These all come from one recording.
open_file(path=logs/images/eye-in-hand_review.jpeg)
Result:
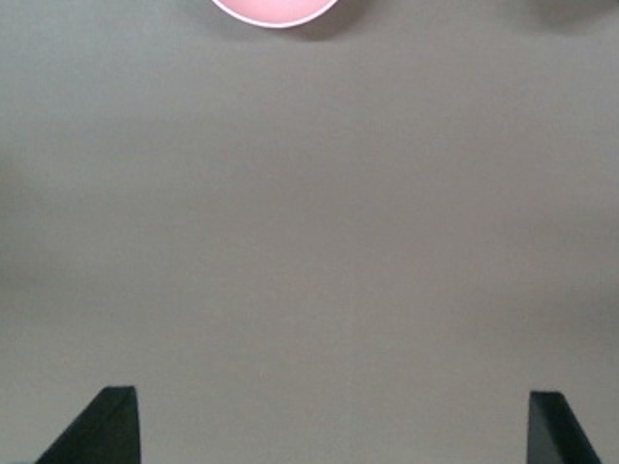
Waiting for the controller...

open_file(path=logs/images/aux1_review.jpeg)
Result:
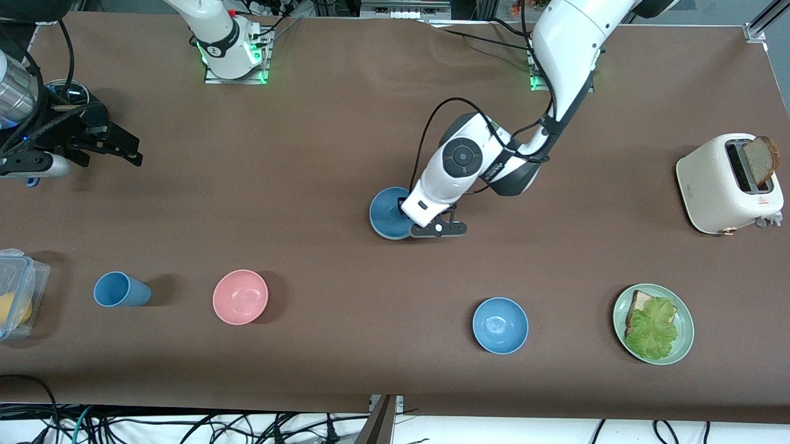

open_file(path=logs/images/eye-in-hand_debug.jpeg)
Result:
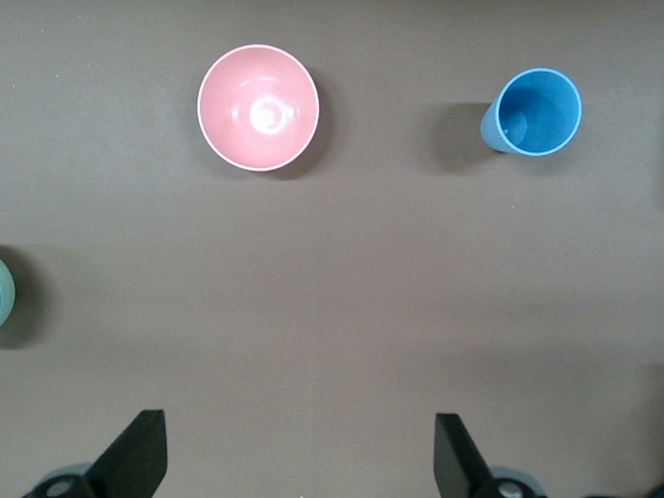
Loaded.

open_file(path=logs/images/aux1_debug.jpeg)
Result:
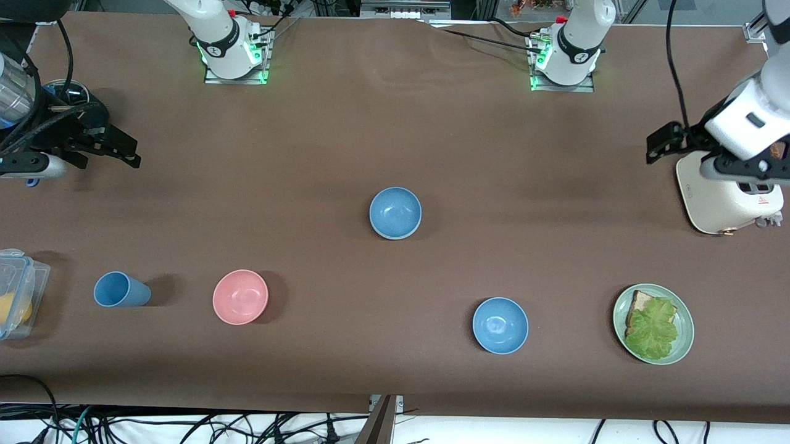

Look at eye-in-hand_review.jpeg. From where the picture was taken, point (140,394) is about 65.6 centimeters away.
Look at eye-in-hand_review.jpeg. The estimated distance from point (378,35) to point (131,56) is 21.3 centimeters.
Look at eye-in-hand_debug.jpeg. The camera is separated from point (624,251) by 55.8 centimeters.
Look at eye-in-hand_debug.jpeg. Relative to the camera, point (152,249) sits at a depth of 58.8 centimeters.
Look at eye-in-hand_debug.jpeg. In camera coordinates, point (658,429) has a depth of 58.1 centimeters.
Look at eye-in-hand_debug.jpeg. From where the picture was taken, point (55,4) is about 55.8 centimeters away.
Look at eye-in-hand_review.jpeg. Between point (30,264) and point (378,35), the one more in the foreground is point (378,35).
